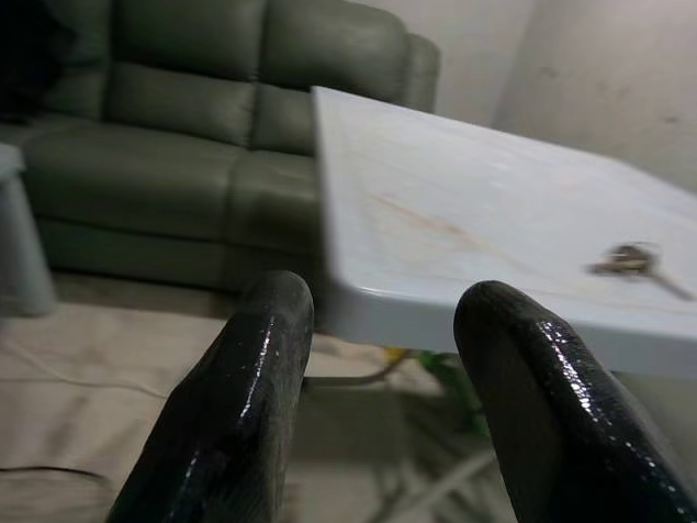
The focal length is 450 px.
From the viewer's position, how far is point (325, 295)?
305 millimetres

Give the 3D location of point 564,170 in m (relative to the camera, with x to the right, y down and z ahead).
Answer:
(0.381, -0.160, 0.780)

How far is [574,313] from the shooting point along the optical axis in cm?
31.5

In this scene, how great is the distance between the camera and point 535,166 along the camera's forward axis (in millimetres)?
764

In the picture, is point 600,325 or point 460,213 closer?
point 600,325

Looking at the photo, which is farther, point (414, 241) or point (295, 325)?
point (414, 241)

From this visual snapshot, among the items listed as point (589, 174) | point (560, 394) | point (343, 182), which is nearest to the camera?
point (560, 394)

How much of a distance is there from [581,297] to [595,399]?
0.318m

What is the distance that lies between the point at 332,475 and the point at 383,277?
0.773 m

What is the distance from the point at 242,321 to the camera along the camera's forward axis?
7.4 cm

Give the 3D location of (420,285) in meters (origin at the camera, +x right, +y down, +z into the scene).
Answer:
(0.048, 0.015, 0.297)

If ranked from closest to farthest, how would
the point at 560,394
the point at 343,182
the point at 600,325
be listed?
the point at 560,394 → the point at 600,325 → the point at 343,182

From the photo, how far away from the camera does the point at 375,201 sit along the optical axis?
41.7cm

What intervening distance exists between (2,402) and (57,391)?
0.093 metres

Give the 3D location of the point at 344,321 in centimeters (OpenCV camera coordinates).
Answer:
(-0.3, 3.8, 29.2)

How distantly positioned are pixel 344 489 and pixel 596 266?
72.1 cm

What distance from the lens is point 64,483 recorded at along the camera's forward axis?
834 mm

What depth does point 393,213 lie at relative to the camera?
1.308 ft

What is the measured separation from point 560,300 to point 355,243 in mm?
157

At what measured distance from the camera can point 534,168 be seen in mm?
746

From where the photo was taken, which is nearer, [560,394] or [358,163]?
[560,394]

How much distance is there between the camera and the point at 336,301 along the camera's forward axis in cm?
29.2

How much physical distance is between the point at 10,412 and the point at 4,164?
0.500 meters
